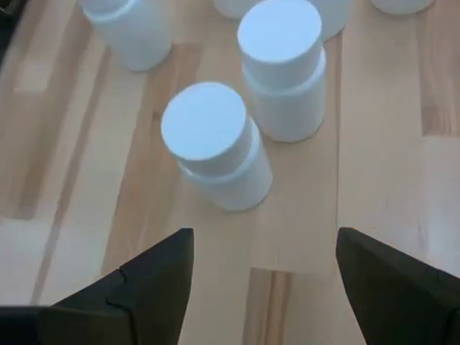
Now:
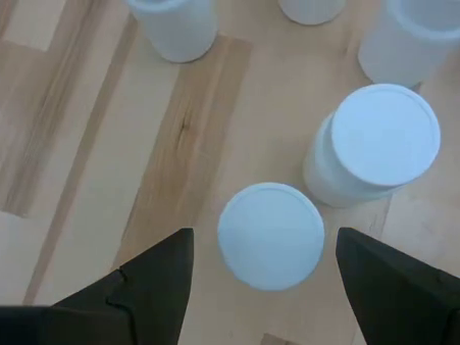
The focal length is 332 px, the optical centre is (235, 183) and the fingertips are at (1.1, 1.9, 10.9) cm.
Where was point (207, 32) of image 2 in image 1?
[161, 40]
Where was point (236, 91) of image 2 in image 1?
[193, 80]
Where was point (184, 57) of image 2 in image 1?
[146, 65]
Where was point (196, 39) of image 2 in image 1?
[151, 46]
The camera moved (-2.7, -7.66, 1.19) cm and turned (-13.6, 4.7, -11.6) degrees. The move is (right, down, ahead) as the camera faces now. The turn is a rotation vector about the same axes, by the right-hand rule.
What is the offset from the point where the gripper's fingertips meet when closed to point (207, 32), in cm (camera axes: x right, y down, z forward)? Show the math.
Match in image 1: (161, 40)
Lens distortion: small
With the camera's turn undone = (161, 40) rotated by (13.6, -4.7, 11.6) degrees = (163, -88)
Disparity in y = -88 - 32 = -120 px
Pixels from centre = -88 - 183 = -271 px
Depth = (focal length * move down - pixels from centre * move ahead) / disparity = (332 * (-7.66) - (-271) * 1.19) / (-120) = (-2543.12 - (-322.49)) / (-120) = -2220.63 / (-120) = 18.5 cm
Right of the camera = (x - centre x) * depth / focal length = (207 - 235) * 18.5 / 332 = -1.6 cm
Down from the camera = (y - centre y) * depth / focal length = (32 - 183) * 18.5 / 332 = -8.4 cm
From the fingertips = (right, down, depth) - fingertips = (-1.6, -8.4, 18.5) - (1.1, 1.9, 10.9) = (-2.7, -10.3, 7.6) cm
Between the fingers? no
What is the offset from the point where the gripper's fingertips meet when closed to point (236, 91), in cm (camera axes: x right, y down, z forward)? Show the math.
Match in image 1: (193, 80)
Lens distortion: small
With the camera's turn undone = (193, 80) rotated by (13.6, -4.7, 11.6) degrees = (192, -27)
Disparity in y = -27 - 91 = -118 px
Pixels from centre = -27 - 183 = -210 px
Depth = (focal length * move down - pixels from centre * move ahead) / disparity = (332 * (-7.66) - (-210) * 1.19) / (-118) = (-2543.12 - (-249.9)) / (-118) = -2293.22 / (-118) = 19.4 cm
Right of the camera = (x - centre x) * depth / focal length = (236 - 235) * 19.4 / 332 = 0.1 cm
Down from the camera = (y - centre y) * depth / focal length = (91 - 183) * 19.4 / 332 = -5.4 cm
From the fingertips = (right, down, depth) - fingertips = (0.1, -5.4, 19.4) - (1.1, 1.9, 10.9) = (-1.0, -7.3, 8.5) cm
Between the fingers? no
